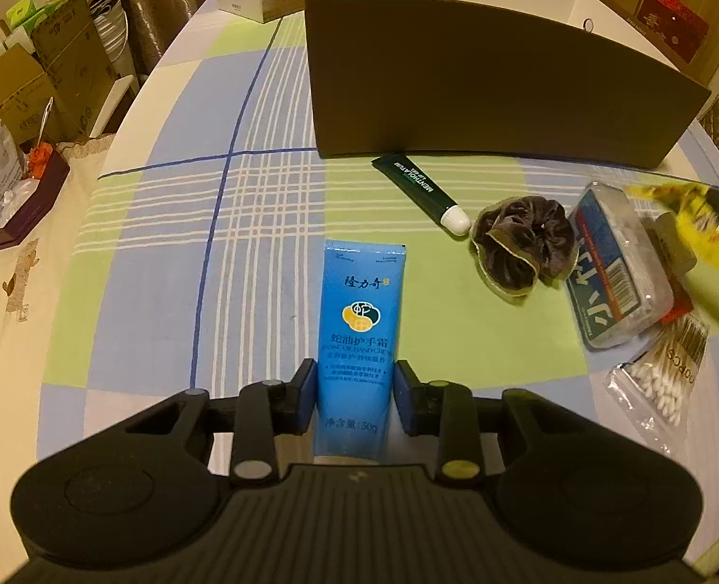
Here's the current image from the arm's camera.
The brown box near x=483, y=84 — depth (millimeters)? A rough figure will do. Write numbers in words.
one hundred eighty-two millimetres

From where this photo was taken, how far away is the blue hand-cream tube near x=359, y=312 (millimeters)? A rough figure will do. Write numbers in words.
one hundred thirty millimetres

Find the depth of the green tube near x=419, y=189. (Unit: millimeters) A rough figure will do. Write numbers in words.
two hundred fourteen millimetres

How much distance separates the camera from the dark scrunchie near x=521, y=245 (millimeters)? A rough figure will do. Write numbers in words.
one hundred sixty-eight millimetres

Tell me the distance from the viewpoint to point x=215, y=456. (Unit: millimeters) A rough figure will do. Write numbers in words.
one hundred forty-six millimetres

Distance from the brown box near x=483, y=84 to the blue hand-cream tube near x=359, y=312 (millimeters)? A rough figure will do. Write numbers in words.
one hundred sixty-four millimetres

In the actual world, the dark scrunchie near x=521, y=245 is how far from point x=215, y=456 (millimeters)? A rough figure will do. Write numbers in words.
one hundred eighty-four millimetres

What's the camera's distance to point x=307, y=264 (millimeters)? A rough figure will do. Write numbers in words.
two hundred millimetres

